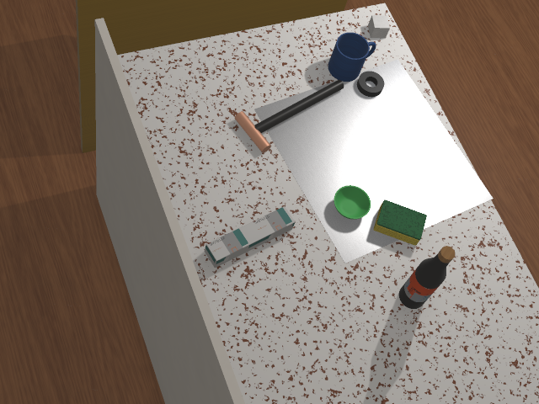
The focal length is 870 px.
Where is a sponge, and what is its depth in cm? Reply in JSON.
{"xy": [400, 222], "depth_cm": 196.5}
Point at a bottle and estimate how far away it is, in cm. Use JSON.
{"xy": [426, 279], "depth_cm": 178.4}
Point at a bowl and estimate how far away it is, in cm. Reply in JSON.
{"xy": [352, 202], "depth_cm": 200.6}
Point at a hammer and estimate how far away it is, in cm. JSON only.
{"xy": [283, 115], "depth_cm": 206.4}
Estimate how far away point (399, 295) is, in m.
1.91
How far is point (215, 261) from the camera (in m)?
1.85
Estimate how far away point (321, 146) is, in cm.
207.1
